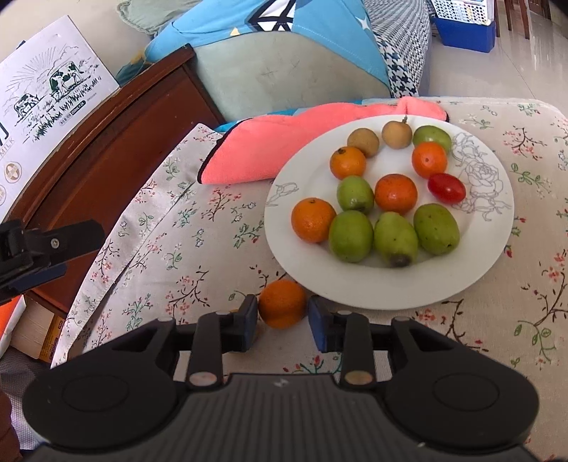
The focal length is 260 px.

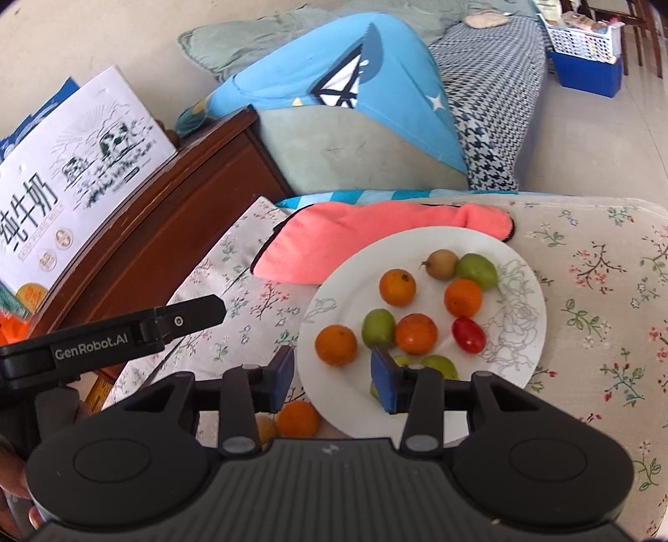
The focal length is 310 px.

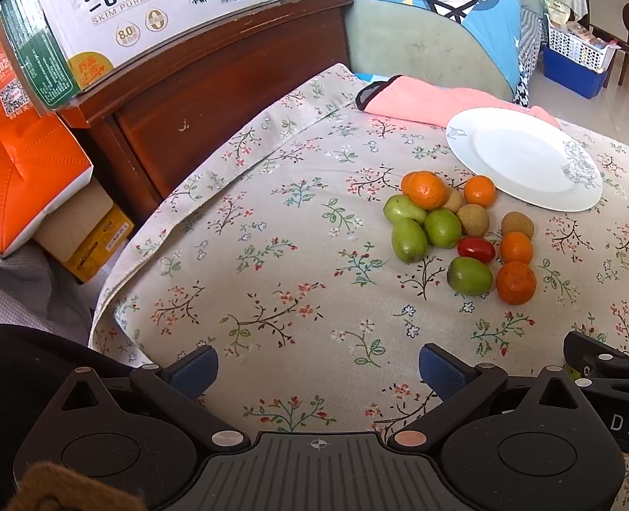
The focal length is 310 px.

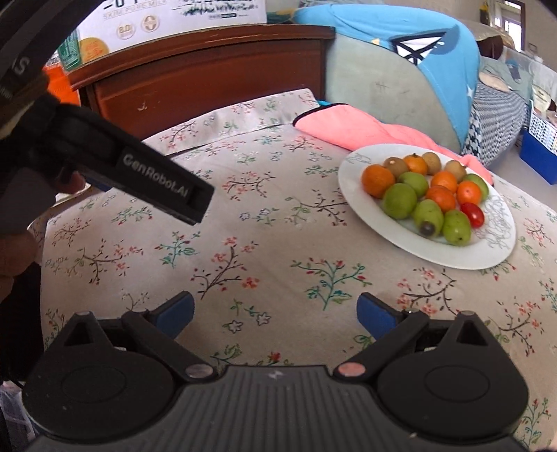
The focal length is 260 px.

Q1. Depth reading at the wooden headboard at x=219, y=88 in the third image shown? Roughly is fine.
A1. Approximately 333 mm.

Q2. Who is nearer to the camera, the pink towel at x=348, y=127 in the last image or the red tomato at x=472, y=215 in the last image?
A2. The red tomato.

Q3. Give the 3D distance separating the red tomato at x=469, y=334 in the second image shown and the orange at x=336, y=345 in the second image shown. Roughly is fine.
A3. Approximately 97 mm.

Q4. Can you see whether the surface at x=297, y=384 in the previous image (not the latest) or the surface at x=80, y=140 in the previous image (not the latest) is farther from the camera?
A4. The surface at x=80, y=140 in the previous image (not the latest).

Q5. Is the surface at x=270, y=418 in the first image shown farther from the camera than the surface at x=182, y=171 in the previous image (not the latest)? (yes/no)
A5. No.

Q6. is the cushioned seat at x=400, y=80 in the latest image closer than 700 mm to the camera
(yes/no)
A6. Yes.

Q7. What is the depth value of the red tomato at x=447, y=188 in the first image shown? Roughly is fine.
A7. Approximately 156 mm.

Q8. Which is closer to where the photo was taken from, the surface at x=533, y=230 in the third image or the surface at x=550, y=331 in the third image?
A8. The surface at x=550, y=331 in the third image.

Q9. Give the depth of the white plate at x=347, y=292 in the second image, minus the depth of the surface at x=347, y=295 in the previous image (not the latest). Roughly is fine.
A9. 59 mm.

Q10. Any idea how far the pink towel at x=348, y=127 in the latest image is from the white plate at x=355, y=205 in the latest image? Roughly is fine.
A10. Approximately 176 mm.

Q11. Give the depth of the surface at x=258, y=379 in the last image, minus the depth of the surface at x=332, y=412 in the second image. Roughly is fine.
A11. -159 mm.

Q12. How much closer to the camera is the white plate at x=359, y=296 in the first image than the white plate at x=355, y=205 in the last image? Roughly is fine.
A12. 63 mm.

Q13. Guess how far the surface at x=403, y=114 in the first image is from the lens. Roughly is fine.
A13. Approximately 232 mm.

